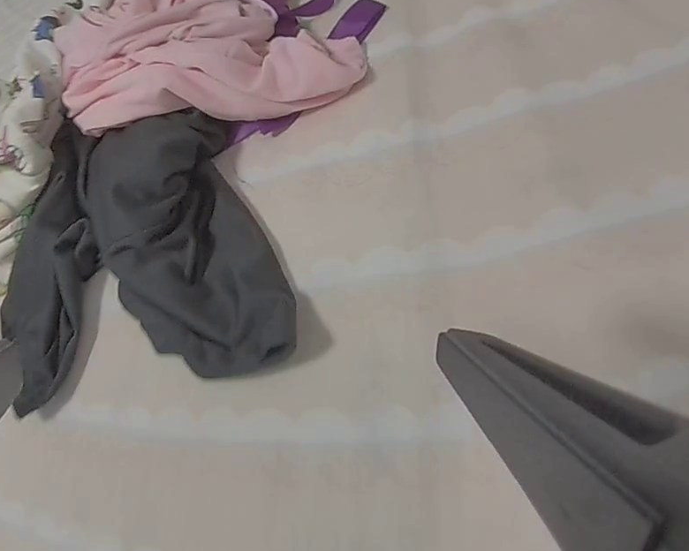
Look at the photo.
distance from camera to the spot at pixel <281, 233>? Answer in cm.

Close to 27.3 cm.

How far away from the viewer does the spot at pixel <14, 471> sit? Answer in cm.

About 27.0 cm.

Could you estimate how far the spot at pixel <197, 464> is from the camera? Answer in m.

Around 0.237 m.

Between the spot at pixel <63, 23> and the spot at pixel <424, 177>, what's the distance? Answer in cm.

My estimate is 37.2 cm.

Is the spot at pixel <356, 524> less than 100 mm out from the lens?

no

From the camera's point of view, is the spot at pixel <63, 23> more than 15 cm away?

yes

